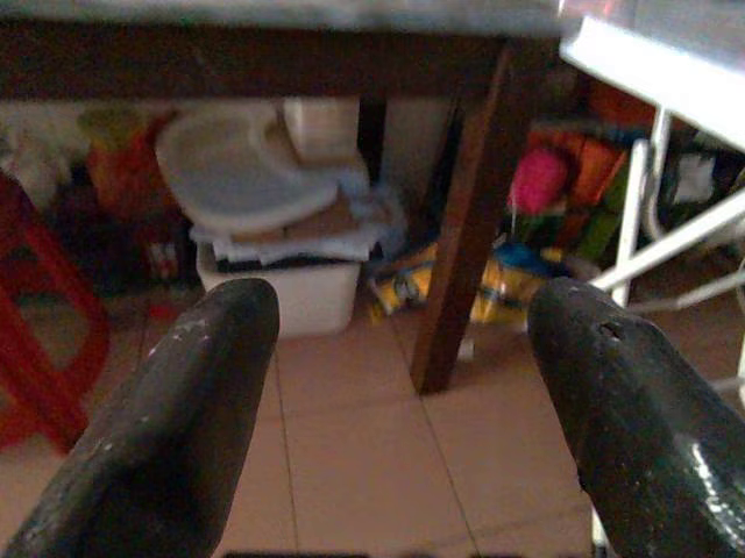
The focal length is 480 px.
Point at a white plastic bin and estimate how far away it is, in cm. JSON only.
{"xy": [317, 295], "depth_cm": 94.9}
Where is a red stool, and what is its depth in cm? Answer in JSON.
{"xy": [44, 392], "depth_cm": 71.4}
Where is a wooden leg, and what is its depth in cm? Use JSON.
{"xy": [495, 133], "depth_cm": 54.3}
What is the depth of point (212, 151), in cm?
98.3
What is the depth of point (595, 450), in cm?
7.3
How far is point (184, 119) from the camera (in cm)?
96.3
